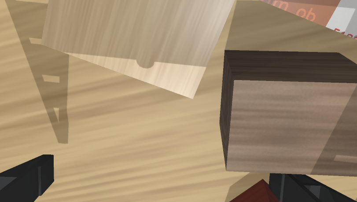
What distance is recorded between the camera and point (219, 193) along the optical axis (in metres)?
0.165

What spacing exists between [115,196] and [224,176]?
6.0 centimetres

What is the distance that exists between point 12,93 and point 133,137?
61mm

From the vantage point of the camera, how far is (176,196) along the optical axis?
0.168 m

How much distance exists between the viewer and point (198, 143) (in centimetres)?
15.4

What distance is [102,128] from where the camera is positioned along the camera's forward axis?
153 millimetres

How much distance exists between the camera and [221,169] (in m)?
0.159

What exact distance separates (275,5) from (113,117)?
0.087 m

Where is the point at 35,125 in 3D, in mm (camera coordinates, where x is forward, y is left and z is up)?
(155, 71, -12)

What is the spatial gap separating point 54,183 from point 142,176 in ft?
0.159

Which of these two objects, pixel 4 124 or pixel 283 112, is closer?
pixel 283 112

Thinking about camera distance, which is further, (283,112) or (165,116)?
(165,116)

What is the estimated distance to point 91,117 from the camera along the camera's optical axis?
0.495 ft

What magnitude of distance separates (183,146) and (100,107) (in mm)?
45

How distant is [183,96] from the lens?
14.4 cm

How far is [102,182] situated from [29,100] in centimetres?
5.6

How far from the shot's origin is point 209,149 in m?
0.155

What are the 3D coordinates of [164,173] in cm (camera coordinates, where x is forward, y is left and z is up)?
(16.2, 0.7, -3.8)

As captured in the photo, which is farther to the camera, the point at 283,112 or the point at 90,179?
the point at 90,179

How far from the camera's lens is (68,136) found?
15.6cm

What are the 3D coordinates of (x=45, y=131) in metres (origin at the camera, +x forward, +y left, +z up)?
(0.156, 0.066, -0.015)
